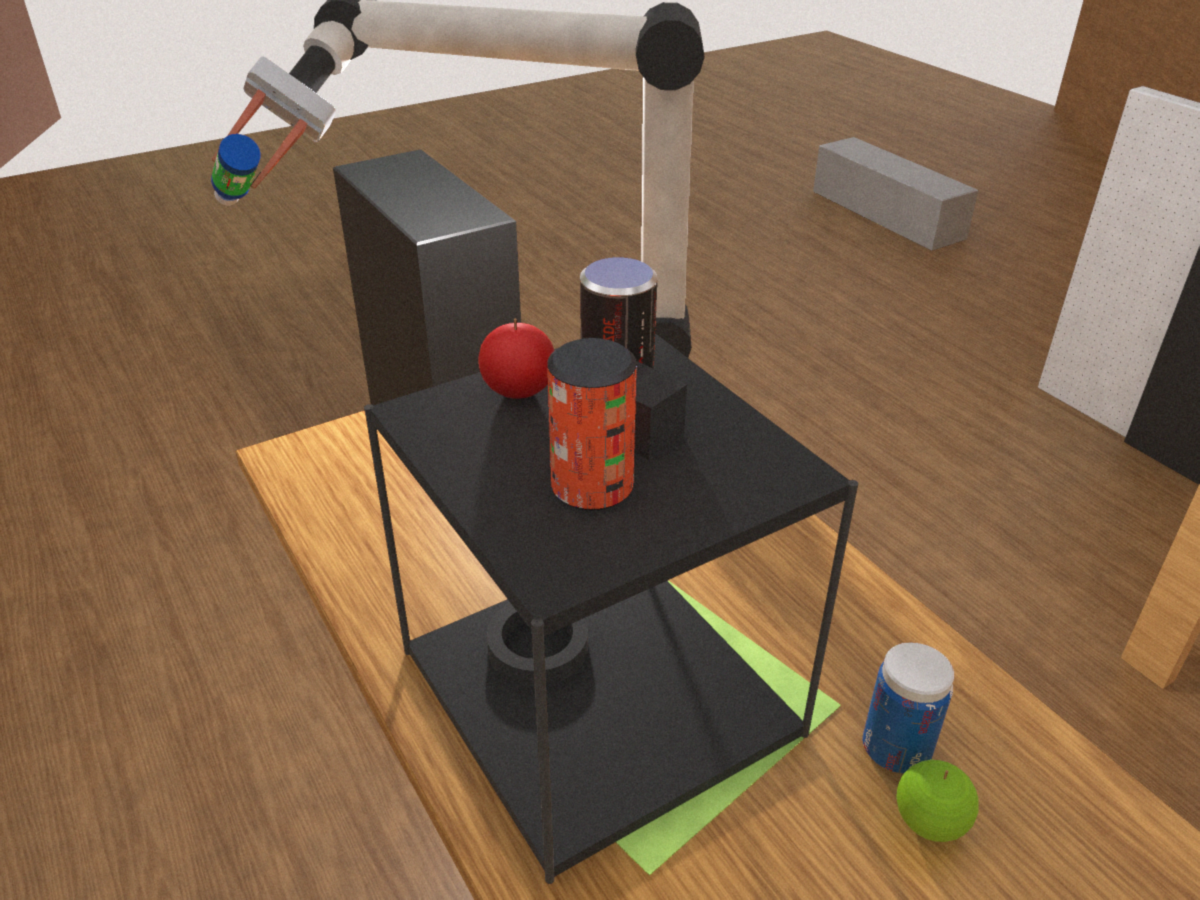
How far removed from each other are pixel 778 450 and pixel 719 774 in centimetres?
32.7

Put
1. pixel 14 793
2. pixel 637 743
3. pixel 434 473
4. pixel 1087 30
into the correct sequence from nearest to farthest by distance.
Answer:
pixel 434 473 → pixel 637 743 → pixel 14 793 → pixel 1087 30

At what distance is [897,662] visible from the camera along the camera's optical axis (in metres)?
0.937

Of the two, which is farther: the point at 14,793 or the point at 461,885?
the point at 14,793

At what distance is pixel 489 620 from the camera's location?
3.666 ft

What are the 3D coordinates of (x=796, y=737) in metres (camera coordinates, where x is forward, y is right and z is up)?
(1.008, 0.196, -0.287)

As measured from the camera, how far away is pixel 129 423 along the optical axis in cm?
300.7

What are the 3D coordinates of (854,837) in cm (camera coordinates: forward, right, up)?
(92.5, 23.3, -35.5)

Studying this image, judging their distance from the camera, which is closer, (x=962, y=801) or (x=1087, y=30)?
(x=962, y=801)

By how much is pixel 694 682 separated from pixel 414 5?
0.911 metres

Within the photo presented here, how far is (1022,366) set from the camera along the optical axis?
3.278 meters

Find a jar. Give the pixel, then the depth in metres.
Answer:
(908, 706), 0.920 metres

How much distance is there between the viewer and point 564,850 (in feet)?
2.933

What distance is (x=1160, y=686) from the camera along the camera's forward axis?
2.205m

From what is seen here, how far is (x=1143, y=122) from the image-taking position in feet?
8.597

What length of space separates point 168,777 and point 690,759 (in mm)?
1459

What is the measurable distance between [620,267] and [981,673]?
598 mm

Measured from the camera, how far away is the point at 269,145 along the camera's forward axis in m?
4.890
